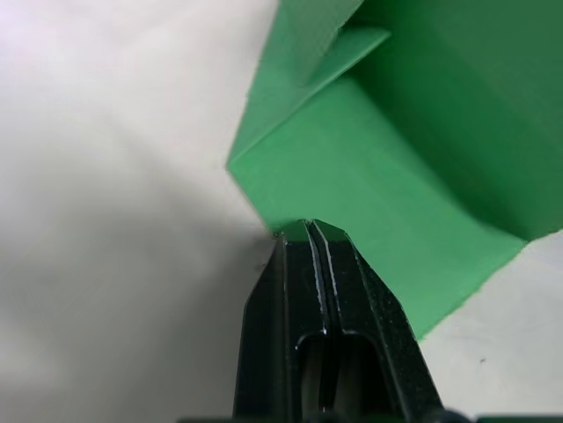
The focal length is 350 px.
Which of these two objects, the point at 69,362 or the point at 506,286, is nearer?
the point at 69,362

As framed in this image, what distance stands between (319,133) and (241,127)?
0.028 meters

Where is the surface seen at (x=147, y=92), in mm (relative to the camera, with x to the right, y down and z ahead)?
(-50, -44, 129)

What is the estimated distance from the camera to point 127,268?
9.9 centimetres

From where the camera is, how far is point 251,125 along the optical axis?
0.120 metres

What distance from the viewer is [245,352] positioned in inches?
2.32

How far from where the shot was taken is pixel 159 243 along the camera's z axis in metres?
0.103

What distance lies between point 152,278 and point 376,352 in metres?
0.067

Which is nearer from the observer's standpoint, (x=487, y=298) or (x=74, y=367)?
(x=74, y=367)

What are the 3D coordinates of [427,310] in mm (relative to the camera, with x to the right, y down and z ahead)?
(42, 29, 100)

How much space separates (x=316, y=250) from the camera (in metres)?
0.075

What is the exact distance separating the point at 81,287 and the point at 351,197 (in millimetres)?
82

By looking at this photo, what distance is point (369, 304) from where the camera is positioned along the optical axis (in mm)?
64

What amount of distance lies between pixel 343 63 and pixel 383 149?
3.1 cm

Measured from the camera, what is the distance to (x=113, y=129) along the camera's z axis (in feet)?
0.393

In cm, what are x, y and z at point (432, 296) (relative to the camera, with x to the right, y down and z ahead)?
(4.4, 2.5, 10.1)

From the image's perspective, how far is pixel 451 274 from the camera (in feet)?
0.345

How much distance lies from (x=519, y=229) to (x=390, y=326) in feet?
0.272

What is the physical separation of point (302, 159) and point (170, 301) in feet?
0.190

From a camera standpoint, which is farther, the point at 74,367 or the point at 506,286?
the point at 506,286

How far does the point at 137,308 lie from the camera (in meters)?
0.094
